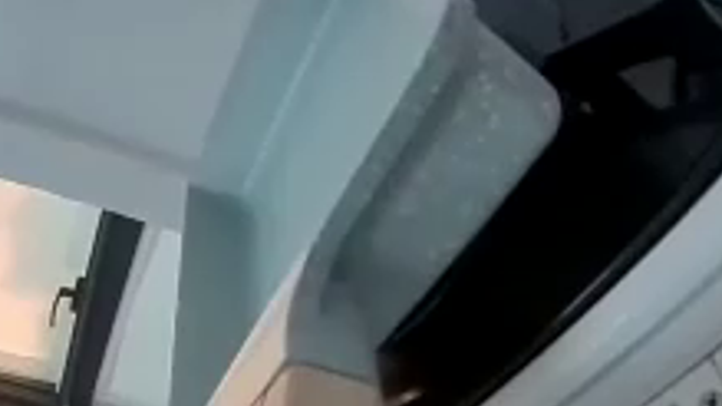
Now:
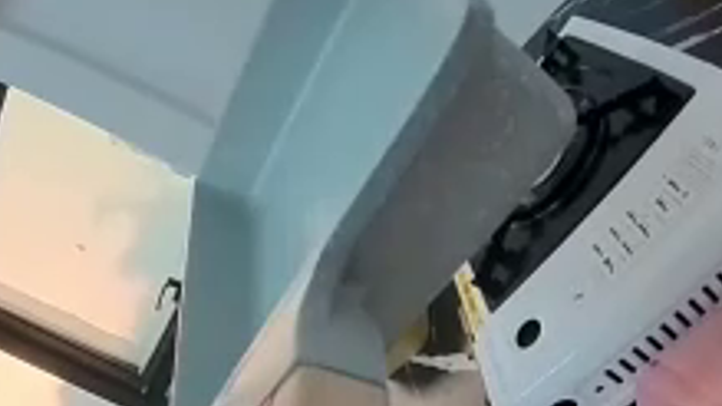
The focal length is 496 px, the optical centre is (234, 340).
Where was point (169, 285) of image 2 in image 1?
[63, 296]
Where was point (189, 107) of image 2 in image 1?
[20, 111]
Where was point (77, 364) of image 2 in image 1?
out of view
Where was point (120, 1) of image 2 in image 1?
out of view
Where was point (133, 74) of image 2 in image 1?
out of view
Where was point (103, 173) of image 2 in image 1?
out of view
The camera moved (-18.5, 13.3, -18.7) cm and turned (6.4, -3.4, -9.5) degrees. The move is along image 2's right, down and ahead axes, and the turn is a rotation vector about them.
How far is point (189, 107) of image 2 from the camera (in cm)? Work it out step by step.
Match in image 1: (20, 111)
Lens distortion: too large to triangulate
Estimated depth ≈ 101.7 cm
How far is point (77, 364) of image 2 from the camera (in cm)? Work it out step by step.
Match in image 1: out of view, so can't triangulate
Estimated depth ≈ 177.2 cm
